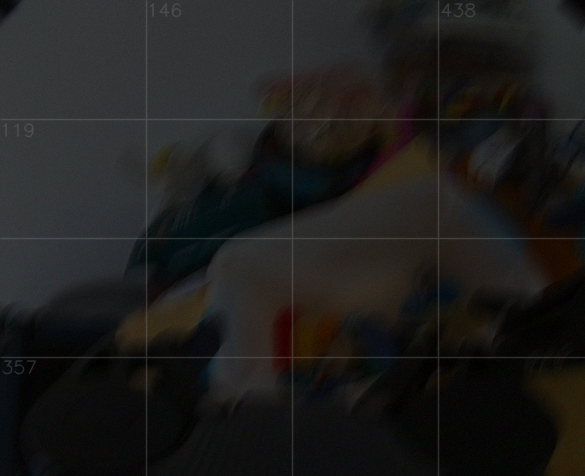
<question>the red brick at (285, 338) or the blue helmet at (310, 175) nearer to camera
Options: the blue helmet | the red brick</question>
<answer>the red brick</answer>
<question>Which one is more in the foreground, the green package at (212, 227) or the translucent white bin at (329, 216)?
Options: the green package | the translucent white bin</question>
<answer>the translucent white bin</answer>
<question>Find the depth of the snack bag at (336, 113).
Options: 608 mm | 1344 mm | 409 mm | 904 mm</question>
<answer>409 mm</answer>
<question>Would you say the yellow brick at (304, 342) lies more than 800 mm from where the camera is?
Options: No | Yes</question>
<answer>No</answer>
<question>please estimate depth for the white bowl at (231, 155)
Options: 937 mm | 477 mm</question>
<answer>477 mm</answer>
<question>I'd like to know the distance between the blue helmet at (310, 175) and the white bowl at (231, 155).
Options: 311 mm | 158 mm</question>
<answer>158 mm</answer>
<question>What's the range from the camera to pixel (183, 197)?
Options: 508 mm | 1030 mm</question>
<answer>508 mm</answer>
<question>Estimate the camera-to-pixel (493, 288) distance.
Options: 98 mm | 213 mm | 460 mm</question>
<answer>213 mm</answer>
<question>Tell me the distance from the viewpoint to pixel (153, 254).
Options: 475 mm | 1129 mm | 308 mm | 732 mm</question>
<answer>475 mm</answer>
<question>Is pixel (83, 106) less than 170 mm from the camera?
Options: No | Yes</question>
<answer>No</answer>
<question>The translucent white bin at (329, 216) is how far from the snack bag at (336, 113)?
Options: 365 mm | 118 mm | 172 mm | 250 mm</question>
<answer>250 mm</answer>
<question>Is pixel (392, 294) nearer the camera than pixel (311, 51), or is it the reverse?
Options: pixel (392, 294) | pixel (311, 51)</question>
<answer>pixel (392, 294)</answer>
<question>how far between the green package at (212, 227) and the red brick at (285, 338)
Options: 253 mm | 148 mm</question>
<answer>253 mm</answer>
